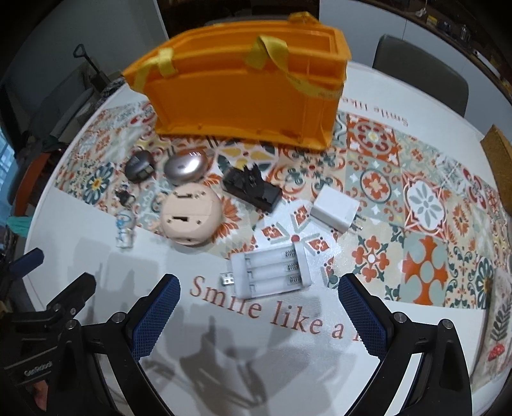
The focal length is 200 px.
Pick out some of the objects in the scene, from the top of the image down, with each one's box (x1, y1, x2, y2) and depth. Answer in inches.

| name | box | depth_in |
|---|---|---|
| orange plastic crate | [123, 13, 351, 150] | 6.7 |
| silver computer mouse | [164, 149, 209, 186] | 9.1 |
| black computer mouse | [124, 150, 155, 183] | 9.6 |
| beige round device | [161, 183, 222, 245] | 7.7 |
| white power adapter | [310, 186, 360, 233] | 7.8 |
| small keychain | [115, 188, 136, 248] | 8.5 |
| white power adapter | [220, 242, 312, 299] | 7.7 |

